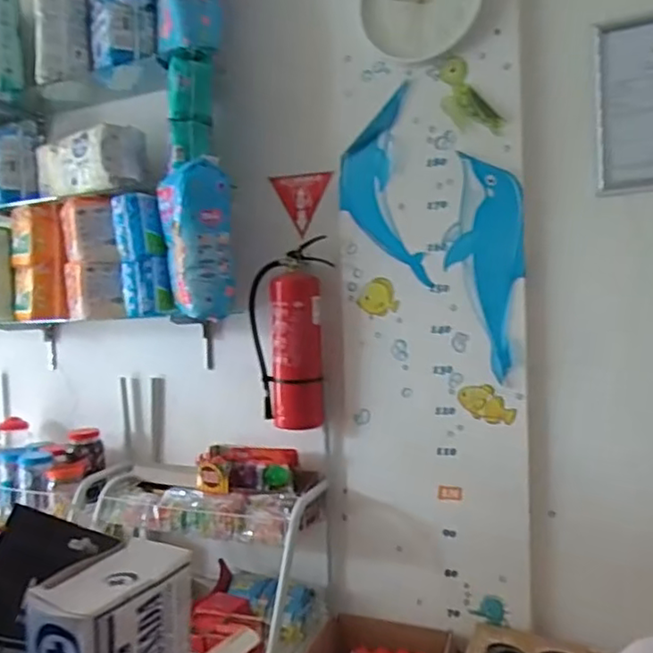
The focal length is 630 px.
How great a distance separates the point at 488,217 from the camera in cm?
149.0

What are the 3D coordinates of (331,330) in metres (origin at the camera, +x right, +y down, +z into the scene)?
(0.012, 0.012, 1.619)

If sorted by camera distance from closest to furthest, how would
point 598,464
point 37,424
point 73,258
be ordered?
point 598,464 → point 73,258 → point 37,424

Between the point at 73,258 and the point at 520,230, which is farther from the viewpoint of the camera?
the point at 73,258

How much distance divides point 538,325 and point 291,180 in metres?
0.75

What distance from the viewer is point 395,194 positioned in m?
1.57

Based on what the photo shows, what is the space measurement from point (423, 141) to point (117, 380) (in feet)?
3.74

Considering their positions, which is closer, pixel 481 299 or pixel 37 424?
pixel 481 299

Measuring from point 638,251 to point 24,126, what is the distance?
1.82m

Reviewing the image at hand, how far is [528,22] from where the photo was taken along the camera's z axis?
4.897ft

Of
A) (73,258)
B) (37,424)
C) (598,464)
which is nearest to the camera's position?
(598,464)

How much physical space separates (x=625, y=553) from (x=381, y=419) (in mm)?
592

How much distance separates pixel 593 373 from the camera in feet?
4.67

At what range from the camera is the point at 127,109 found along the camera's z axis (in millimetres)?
1791

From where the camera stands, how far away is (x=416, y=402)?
153.8 centimetres

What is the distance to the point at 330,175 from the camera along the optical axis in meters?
1.68

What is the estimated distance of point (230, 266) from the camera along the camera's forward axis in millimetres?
1551

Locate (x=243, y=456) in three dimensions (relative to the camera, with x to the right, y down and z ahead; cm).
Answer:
(-21.6, 33.8, 161.4)

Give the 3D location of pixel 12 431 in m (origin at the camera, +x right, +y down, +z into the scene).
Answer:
(-1.043, 0.348, 2.028)

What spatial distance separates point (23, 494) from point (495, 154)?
1.52 metres

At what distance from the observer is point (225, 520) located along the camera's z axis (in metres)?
1.48

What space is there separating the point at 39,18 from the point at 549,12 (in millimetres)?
1416

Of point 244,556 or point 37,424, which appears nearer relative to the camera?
point 244,556
